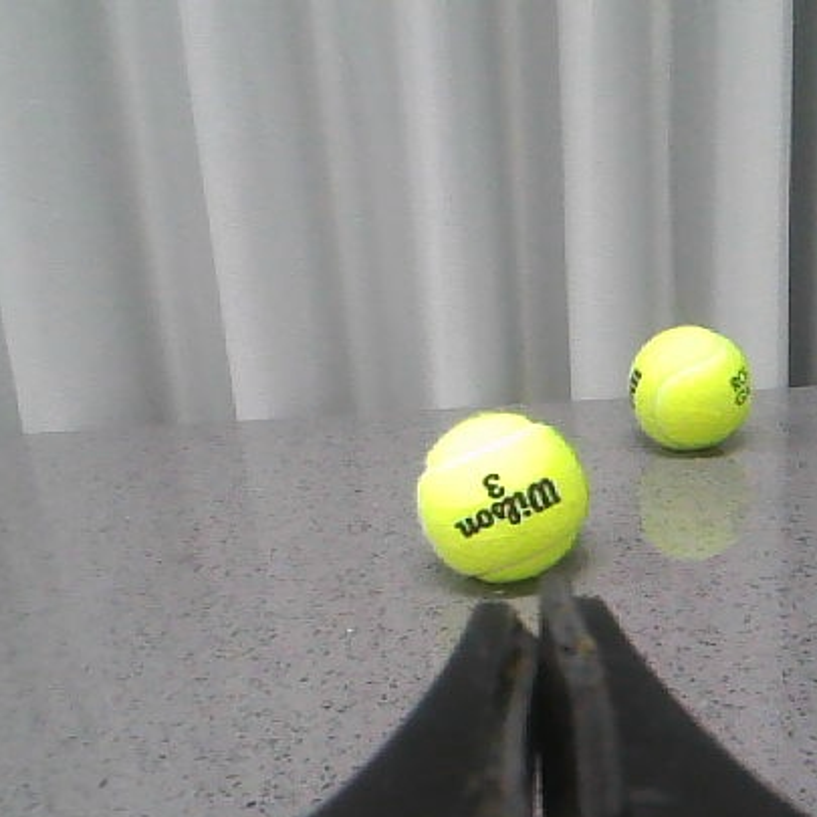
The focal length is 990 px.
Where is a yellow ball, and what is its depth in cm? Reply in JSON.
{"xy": [503, 495], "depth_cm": 37.1}
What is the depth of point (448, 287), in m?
0.652
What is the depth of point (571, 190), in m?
0.641
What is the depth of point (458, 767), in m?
0.080
